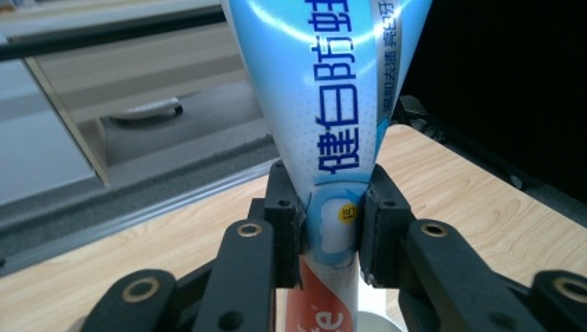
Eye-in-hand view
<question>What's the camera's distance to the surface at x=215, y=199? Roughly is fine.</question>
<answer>Maybe 45 cm.</answer>
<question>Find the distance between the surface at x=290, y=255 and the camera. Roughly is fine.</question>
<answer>It's about 8 cm away.</answer>
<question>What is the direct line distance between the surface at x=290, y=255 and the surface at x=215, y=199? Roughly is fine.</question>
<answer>approx 39 cm</answer>
